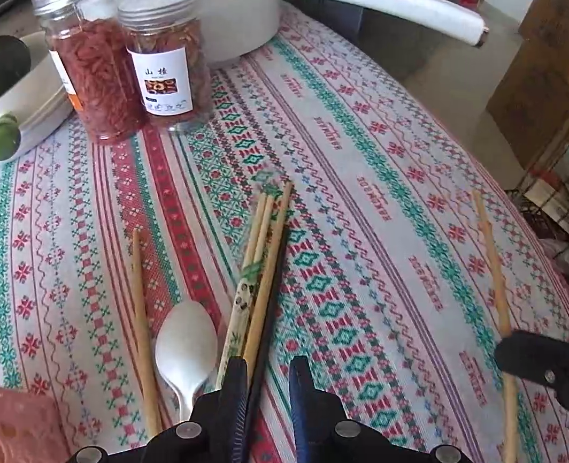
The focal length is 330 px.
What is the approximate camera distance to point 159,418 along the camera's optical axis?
0.15 meters

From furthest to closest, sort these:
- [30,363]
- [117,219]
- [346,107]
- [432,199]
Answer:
1. [346,107]
2. [432,199]
3. [117,219]
4. [30,363]

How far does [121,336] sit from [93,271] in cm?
5.1

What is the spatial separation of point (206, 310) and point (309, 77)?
0.811 feet

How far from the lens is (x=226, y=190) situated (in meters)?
0.23

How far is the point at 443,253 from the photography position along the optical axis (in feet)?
0.70

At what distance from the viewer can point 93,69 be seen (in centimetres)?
18.4

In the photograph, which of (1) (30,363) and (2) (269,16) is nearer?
(1) (30,363)

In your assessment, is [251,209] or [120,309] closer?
[120,309]

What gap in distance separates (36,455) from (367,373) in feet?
0.62

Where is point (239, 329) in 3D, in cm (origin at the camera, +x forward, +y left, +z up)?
(17.2, 2.5, -5.3)

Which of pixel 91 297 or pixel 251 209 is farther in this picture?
pixel 251 209

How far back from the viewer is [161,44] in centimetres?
18.1

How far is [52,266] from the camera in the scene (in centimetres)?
18.8

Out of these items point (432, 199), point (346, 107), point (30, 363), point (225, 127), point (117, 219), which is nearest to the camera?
point (30, 363)

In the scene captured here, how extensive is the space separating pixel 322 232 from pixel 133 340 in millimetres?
137

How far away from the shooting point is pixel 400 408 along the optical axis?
15.9cm

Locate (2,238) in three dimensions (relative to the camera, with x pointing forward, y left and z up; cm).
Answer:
(19.4, 22.7, 0.5)

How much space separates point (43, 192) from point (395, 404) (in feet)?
0.99

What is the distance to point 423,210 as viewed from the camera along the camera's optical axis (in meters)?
0.23

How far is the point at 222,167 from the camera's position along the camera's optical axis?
0.24m

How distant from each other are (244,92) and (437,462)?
0.994 ft

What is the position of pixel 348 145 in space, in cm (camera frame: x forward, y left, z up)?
(25.9, -5.2, 7.1)
